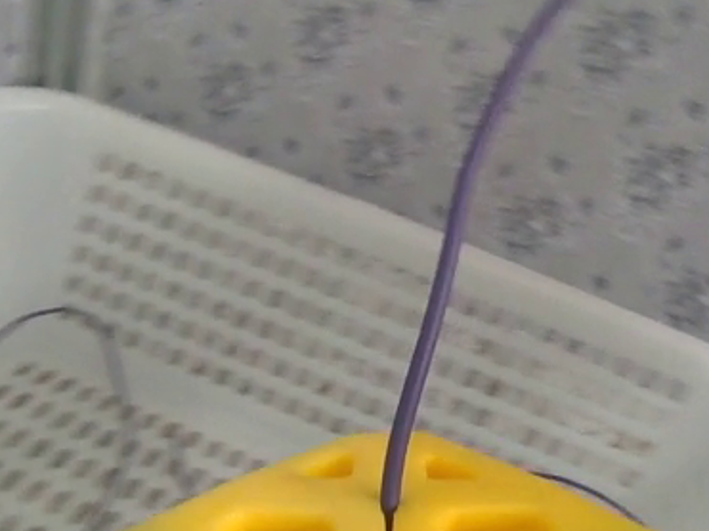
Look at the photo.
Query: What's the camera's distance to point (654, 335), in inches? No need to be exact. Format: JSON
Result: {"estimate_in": 11}
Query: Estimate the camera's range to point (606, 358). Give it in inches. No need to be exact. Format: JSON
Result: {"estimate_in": 11}
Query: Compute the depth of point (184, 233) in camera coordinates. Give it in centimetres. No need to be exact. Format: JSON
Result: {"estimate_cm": 31}
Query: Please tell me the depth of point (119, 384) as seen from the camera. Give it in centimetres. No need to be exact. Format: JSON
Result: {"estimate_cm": 32}
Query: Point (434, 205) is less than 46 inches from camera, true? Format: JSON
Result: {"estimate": true}
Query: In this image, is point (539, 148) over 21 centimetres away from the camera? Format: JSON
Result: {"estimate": true}
